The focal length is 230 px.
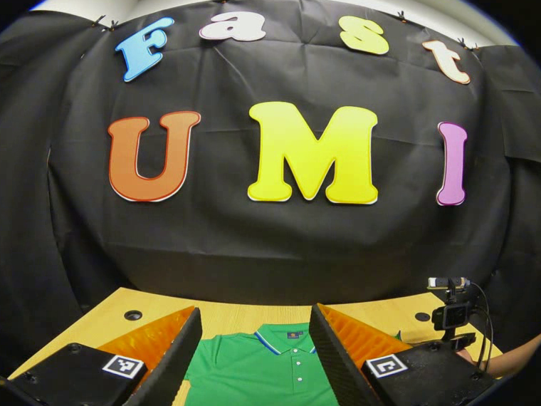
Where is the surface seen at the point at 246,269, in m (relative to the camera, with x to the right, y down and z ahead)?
(-0.062, 0.197, 0.567)

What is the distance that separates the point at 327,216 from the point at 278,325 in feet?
1.062

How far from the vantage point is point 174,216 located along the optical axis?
55.8 cm

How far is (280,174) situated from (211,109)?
0.921 feet

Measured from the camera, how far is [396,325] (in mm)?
435

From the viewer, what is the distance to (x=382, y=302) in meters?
0.565

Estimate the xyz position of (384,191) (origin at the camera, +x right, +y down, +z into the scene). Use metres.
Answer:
(0.299, -0.037, 0.543)

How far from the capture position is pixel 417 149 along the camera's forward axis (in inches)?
20.72

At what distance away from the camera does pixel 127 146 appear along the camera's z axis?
0.553m

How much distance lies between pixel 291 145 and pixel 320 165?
0.090m

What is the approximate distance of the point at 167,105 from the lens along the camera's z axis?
0.563 m

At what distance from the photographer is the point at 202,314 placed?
0.509 m

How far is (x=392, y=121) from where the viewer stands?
0.533 m

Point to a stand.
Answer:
(452, 310)

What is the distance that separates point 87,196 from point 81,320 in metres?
0.413
